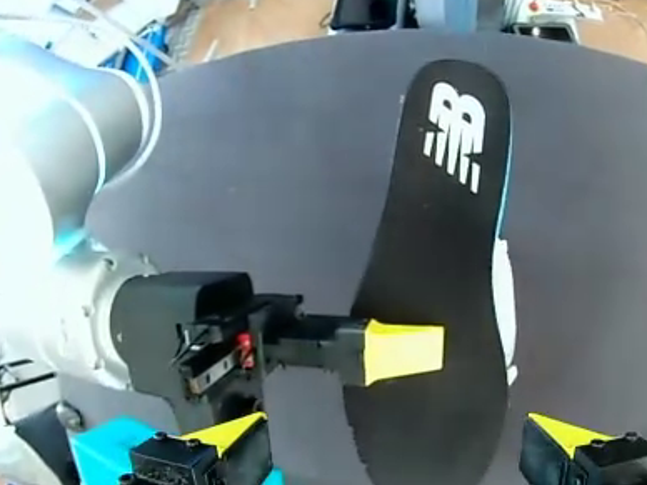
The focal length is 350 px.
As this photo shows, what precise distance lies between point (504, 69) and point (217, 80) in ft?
1.443

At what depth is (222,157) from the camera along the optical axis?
0.511 metres

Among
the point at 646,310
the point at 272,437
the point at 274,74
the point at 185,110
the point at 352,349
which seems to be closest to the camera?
the point at 352,349

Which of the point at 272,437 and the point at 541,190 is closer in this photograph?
the point at 541,190

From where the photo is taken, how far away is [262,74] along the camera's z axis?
19.89 inches

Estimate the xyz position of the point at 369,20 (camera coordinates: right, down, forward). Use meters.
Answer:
(0.099, -0.674, 0.912)

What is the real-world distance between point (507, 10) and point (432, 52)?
1.841 feet

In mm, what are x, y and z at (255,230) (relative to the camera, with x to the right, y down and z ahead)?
(-93, -17, 478)

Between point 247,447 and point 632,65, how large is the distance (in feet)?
2.023

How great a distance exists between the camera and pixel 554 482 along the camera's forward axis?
0.192ft

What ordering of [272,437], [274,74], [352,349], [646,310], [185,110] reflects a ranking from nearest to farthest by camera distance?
1. [352,349]
2. [646,310]
3. [272,437]
4. [274,74]
5. [185,110]

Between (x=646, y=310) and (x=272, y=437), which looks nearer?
(x=646, y=310)

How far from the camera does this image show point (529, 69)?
37.7 cm

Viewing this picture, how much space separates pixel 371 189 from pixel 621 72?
41.3cm

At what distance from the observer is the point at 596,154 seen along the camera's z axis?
1.115ft

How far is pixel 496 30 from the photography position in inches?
29.19

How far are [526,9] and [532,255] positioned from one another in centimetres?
83.9

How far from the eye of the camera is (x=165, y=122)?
56.5 centimetres

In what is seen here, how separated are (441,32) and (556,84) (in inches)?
6.91

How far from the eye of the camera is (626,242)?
0.317 metres

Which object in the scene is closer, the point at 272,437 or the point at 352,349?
the point at 352,349

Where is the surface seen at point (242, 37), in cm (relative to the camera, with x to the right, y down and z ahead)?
(-44.6, -100.9, 150.7)

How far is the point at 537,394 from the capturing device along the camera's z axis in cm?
33.8
